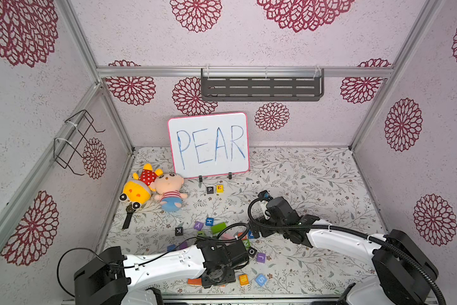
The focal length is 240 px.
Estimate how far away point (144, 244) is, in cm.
90.8
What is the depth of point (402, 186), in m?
0.934
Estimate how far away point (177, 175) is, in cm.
103.9
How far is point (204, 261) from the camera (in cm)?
54.5
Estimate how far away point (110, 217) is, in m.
1.009
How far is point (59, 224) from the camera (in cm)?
77.7
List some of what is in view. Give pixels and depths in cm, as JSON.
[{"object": "pink framed whiteboard", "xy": [210, 144], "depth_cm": 106.2}, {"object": "yellow red plush toy", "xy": [137, 191], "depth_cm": 98.4}, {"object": "purple block", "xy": [261, 257], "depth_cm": 86.7}]
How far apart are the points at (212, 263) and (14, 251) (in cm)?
52.3
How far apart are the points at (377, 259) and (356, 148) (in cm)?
93.9
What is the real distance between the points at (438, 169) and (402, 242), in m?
0.486
